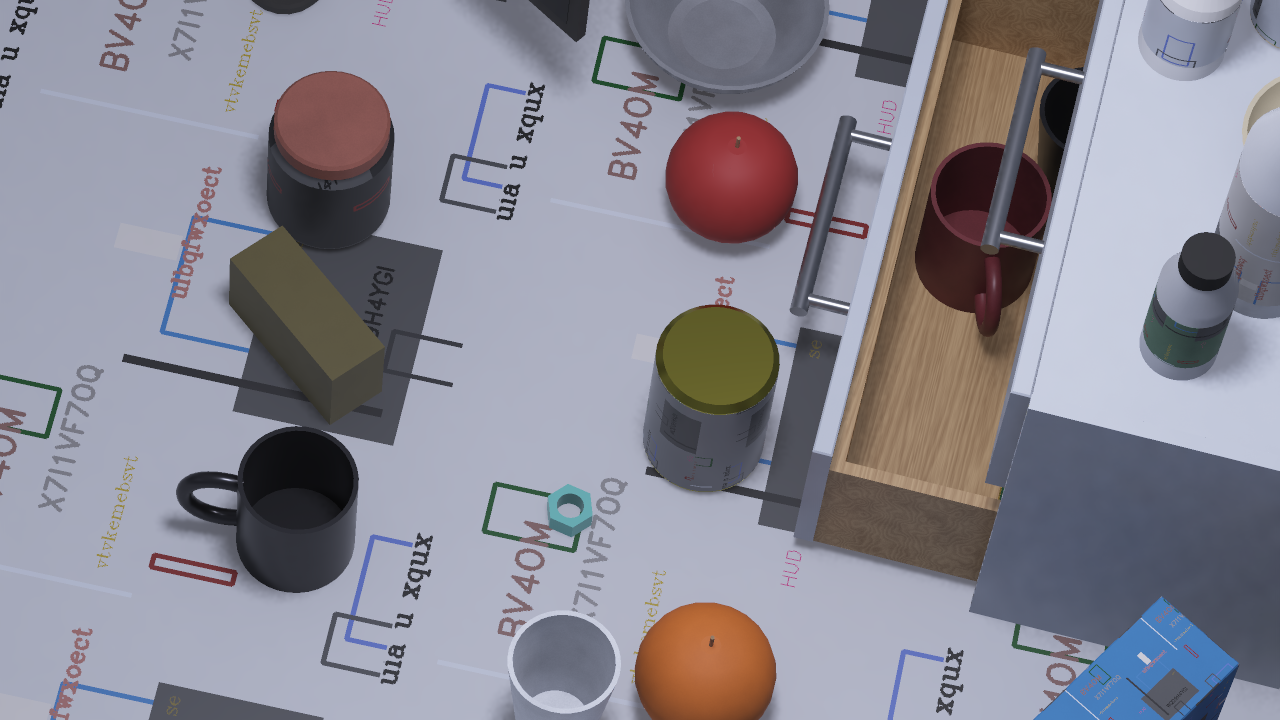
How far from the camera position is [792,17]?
3.504 metres

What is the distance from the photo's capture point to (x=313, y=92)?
3353 mm

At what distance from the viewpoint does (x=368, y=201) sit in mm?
3373

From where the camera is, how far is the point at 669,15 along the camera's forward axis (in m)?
3.507

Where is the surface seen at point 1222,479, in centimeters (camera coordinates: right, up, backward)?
(32.8, -6.7, -311.5)

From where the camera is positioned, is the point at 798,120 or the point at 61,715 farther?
the point at 798,120

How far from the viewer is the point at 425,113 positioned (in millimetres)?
3466

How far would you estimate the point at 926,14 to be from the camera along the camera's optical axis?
338.1 cm

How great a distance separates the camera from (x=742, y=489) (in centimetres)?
335.7

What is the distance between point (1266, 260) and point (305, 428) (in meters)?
0.585

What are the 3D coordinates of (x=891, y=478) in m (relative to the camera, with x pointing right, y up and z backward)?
(0.148, -0.070, -3.252)

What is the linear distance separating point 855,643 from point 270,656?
1.149 ft

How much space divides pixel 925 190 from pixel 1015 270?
0.105 m

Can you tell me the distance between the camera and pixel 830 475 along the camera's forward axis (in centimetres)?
325.7

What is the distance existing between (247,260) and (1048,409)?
0.533 metres

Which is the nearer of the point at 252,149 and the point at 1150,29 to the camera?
the point at 1150,29
